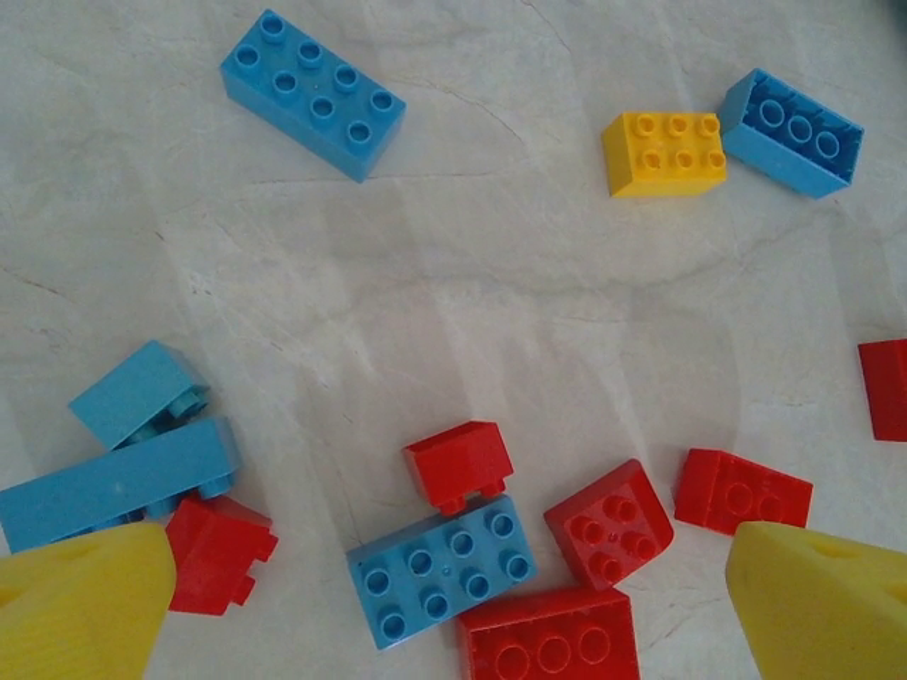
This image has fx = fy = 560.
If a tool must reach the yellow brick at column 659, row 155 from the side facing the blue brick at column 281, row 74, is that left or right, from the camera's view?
left

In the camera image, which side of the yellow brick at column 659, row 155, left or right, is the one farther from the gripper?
right

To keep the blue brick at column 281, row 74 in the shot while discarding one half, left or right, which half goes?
right

